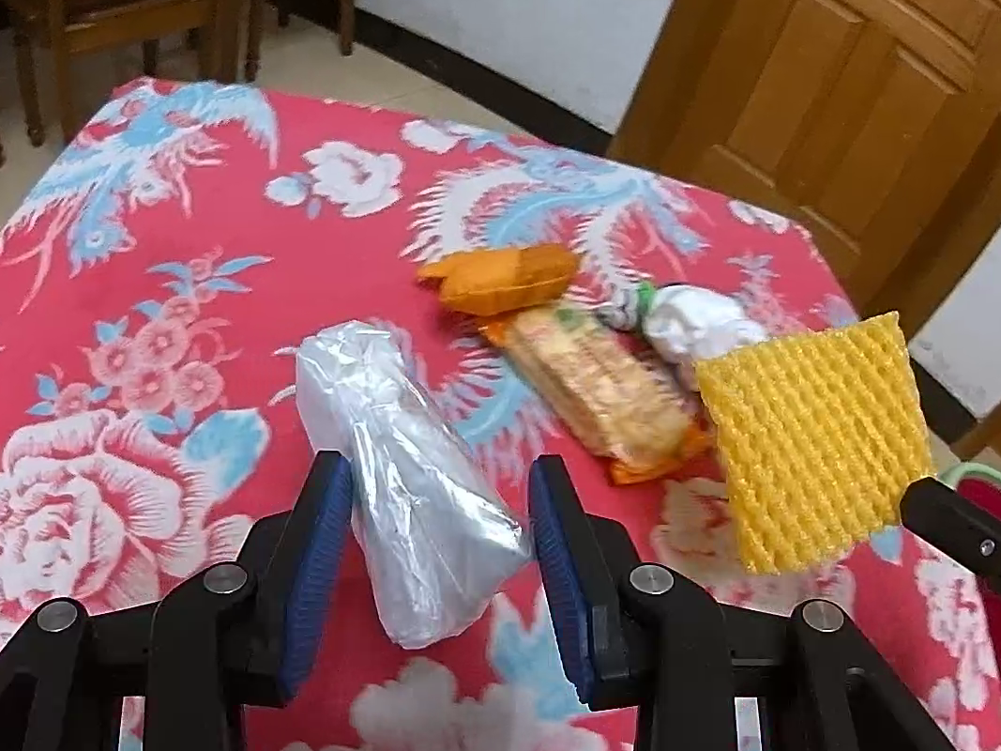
the on-screen vertical direction for getting the red floral cloth seen at (100,428) to the orange wrapper seen at (500,277) is up
If the robot picked up the biscuit packet seen at (599,380), it would carry it to the red floral cloth seen at (100,428) by moving it to the left in the frame.
direction to move the orange wrapper seen at (500,277) to reach the red floral cloth seen at (100,428), left or right: left
If the crumpled white tissue seen at (704,317) were picked up and set down at the red floral cloth seen at (100,428), it would have traveled across the image to the left.
